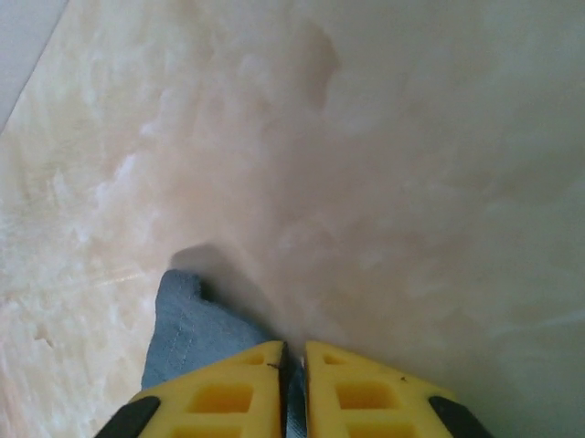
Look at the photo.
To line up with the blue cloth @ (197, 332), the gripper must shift left.
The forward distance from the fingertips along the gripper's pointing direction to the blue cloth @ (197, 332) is 1.7cm.
